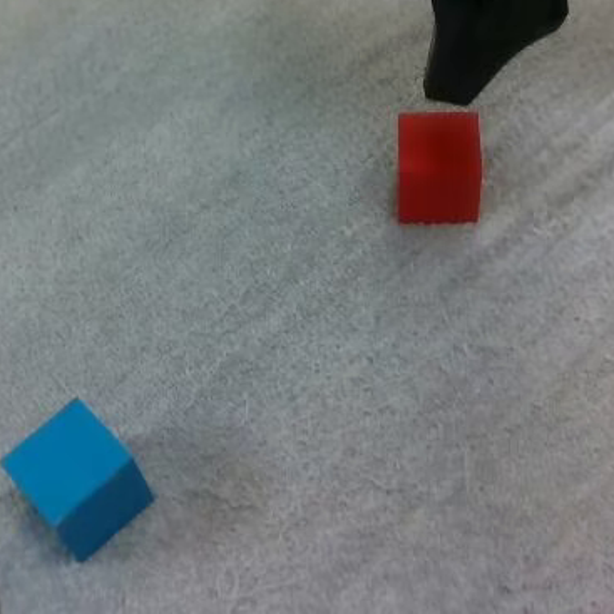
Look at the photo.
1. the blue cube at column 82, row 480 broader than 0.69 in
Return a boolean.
True
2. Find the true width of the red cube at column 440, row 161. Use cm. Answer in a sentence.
The red cube at column 440, row 161 has a width of 3.4 cm.
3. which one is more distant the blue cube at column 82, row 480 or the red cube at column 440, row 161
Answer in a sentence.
Checking the blue cube at column 82, row 480 against the red cube at column 440, row 161, the farther from the camera turns out to be the red cube.
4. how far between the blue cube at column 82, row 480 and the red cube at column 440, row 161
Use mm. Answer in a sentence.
The segment joining the blue cube at column 82, row 480 and the red cube at column 440, row 161 has a length of 198 mm.
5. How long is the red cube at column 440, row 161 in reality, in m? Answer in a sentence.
The actual length of the red cube at column 440, row 161 is close to 0.049 m.
